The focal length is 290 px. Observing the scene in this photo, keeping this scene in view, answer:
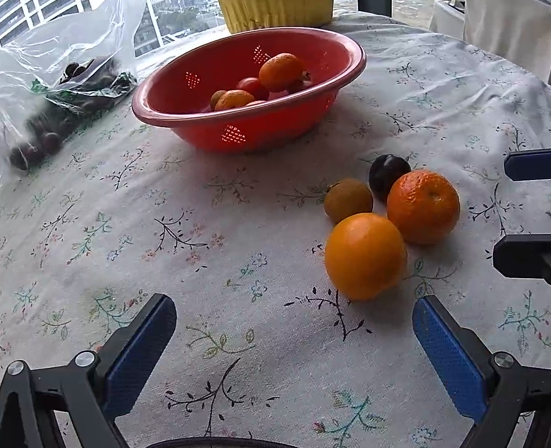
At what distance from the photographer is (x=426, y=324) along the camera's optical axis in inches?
3.65

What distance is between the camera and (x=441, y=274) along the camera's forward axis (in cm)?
13.5

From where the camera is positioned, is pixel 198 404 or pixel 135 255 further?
pixel 135 255

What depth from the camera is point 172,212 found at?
193mm

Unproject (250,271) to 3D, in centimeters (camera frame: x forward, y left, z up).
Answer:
(15.5, 1.4, -2.6)

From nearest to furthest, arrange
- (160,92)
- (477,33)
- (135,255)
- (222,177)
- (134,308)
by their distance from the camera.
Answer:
1. (134,308)
2. (135,255)
3. (222,177)
4. (160,92)
5. (477,33)

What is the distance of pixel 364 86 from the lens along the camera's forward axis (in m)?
0.262

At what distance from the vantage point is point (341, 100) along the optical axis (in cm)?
24.6

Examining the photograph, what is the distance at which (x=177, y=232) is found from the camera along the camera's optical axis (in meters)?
0.181

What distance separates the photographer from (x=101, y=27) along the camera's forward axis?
0.310 meters

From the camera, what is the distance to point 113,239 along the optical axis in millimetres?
187

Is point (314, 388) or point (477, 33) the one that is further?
point (477, 33)

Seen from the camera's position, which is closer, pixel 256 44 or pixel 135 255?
pixel 135 255

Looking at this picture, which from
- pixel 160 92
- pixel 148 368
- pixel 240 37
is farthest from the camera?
pixel 240 37

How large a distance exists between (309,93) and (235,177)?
0.081 m

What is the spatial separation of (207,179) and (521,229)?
0.225 metres

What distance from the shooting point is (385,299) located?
13.4 centimetres

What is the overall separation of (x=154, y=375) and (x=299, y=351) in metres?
0.075

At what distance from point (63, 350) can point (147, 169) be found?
161mm

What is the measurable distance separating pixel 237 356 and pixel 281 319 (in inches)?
1.12

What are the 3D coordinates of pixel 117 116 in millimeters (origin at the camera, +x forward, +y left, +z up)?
(322, 211, 139)

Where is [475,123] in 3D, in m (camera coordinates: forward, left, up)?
(0.204, -0.180, 0.091)

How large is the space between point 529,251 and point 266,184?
0.159 metres
